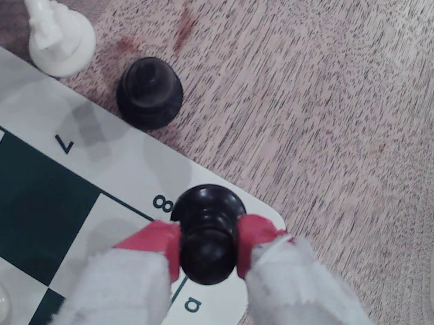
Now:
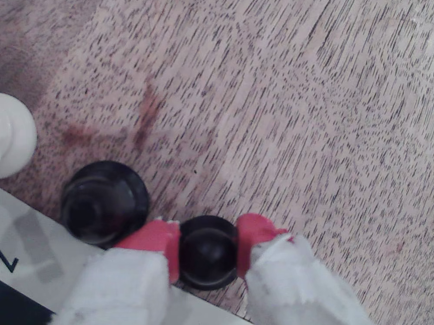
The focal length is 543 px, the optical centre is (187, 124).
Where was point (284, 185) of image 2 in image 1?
[288, 89]
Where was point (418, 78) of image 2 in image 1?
[395, 16]
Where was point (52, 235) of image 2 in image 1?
[104, 122]
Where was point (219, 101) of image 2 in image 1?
[239, 22]
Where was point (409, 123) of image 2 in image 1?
[387, 49]
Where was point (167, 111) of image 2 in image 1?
[199, 28]
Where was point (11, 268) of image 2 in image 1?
[67, 150]
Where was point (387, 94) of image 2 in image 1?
[369, 26]
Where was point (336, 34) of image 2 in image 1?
out of view
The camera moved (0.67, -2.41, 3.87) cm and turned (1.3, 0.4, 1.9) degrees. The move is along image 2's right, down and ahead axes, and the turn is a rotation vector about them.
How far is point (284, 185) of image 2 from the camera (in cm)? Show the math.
Match in image 1: (288, 89)
Lens distortion: small
Corrected for the turn = (288, 89) rotated by (-1.3, -0.4, -1.9) degrees = (283, 98)
Disparity in y = 98 − 185 = -87 px
Pixels from centre = 98 − 124 = -26 px
Depth = (focal length × move down − pixels from centre × move ahead) / disparity = (543 × (-2.41) − (-26) × 3.87) / (-87) = (-1308.63 − (-100.62)) / (-87) = -1208.01 / (-87) = 13.9 cm
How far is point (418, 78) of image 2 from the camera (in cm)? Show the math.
Match in image 1: (395, 16)
Lens distortion: too large to triangulate
Estimated depth ≈ 13.9 cm
